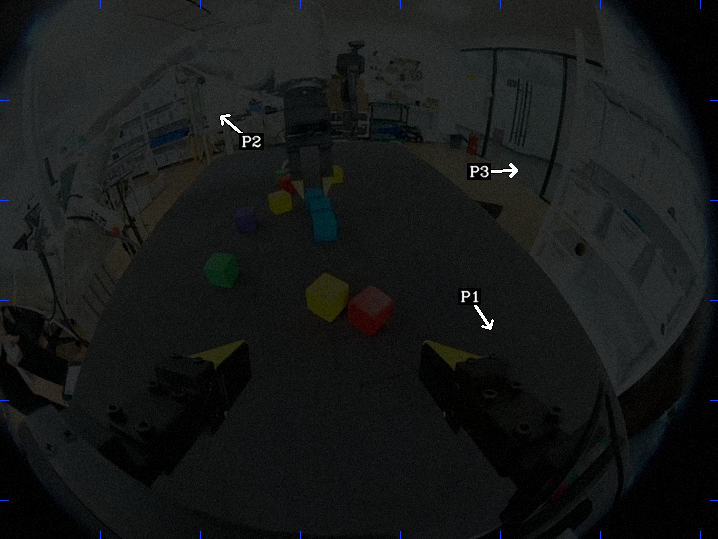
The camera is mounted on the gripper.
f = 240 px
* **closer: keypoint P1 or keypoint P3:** Keypoint P1
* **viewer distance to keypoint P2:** 3101 mm
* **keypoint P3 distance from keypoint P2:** 5182 mm
